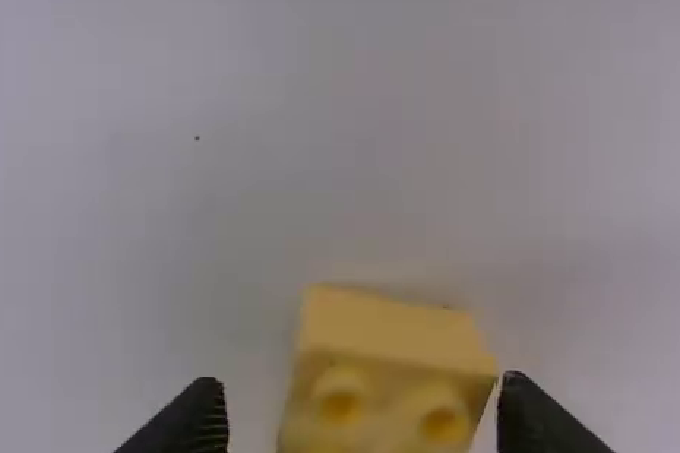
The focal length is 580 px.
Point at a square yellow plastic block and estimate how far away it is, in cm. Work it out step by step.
Position in the image: (392, 383)
Opposite edges: (289, 395), (472, 434)
Apparent size = sqrt((472 - 289)^2 + (434 - 395)^2) = 187 px
Actual size ≈ 2.9 cm
Depth = focal length * actual size / apparent size = 580 * 2.9 / 187 = 9.0 cm
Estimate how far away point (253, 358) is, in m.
0.109
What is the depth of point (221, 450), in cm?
9.6
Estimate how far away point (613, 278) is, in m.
0.105
